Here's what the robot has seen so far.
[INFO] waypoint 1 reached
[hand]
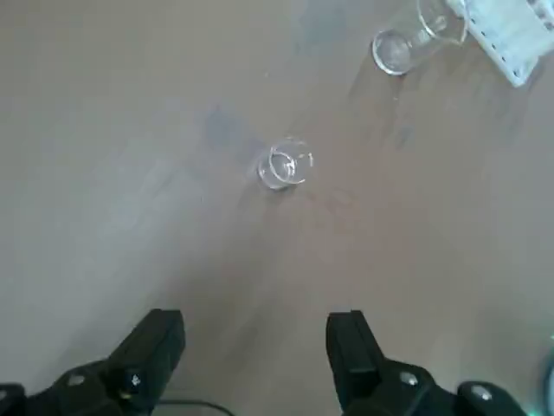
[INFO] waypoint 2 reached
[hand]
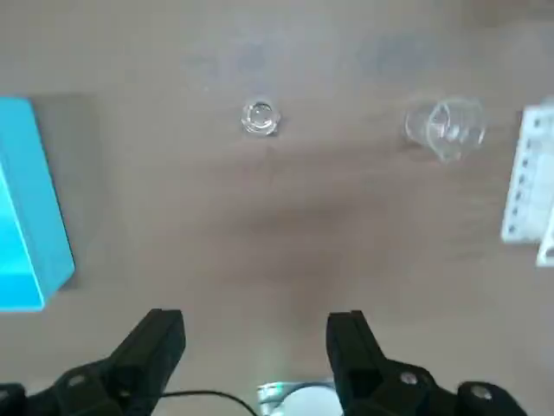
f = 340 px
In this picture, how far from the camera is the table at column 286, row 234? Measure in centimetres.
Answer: 58.6 cm
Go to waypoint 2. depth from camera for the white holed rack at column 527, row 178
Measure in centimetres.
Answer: 54.3 cm
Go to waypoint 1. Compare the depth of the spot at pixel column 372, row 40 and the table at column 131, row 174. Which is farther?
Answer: the spot at pixel column 372, row 40
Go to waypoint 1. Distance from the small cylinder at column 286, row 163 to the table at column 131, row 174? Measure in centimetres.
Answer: 17.8 cm
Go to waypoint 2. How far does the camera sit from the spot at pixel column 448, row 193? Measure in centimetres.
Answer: 56.0 cm
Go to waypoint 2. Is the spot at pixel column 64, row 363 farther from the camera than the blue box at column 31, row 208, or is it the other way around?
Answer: the spot at pixel column 64, row 363
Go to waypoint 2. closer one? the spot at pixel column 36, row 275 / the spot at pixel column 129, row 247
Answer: the spot at pixel column 36, row 275
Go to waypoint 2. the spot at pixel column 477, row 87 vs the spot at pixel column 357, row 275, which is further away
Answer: the spot at pixel column 357, row 275
